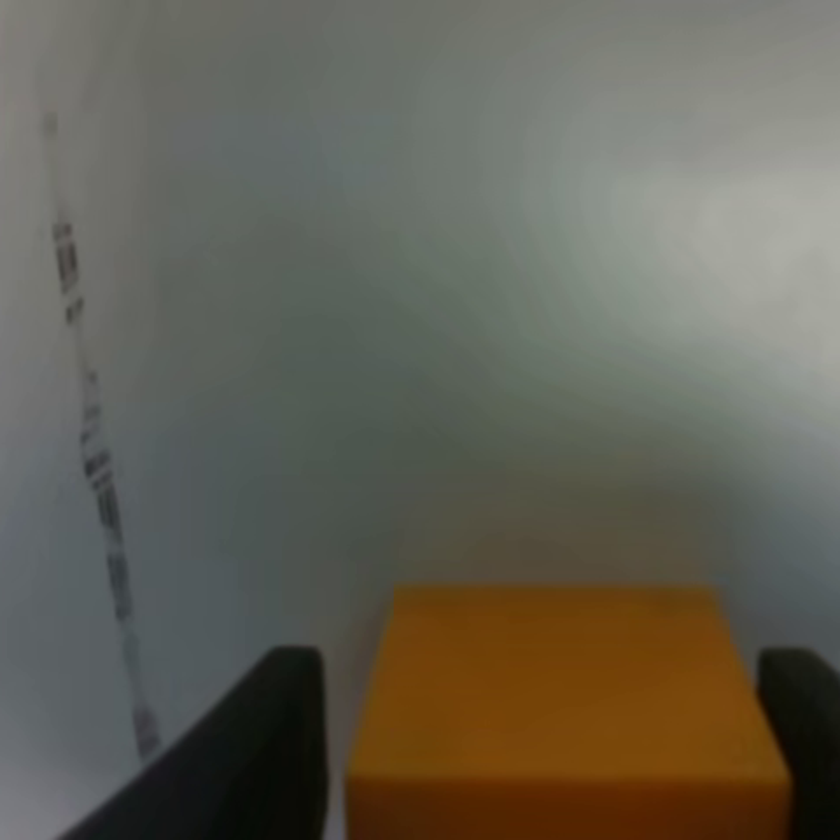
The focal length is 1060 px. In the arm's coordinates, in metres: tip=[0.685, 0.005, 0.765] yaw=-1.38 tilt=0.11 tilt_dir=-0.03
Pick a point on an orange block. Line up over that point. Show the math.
Orange block: pixel (531, 713)
Spot straight below the gripper: (544, 685)
Gap right in the picture: about -0.002 m
Gap up in the picture: about 0.005 m, after correcting for the viewing angle (in raw pixels, the point is below the landing spot)
Picture right, in the arm's axes = (cos(yaw), sin(yaw)) = (cos(-1.38), sin(-1.38)) = (0.190, -0.982)
Picture up, in the arm's axes = (-sin(yaw), cos(yaw)) = (0.982, 0.190)
Move = gap right * picture right + gap up * picture up = -0.002 * (0.190, -0.982) + 0.005 * (0.982, 0.190) = (0.005, 0.003) m
Target = tip + move = (0.685, 0.005) + (0.005, 0.003) = (0.690, 0.008) m
Length of the move = sqrt(0.005^2 + 0.003^2) = 0.006 m
Already lined up (within 0.02 m)? 0.006 < 0.02, so yes
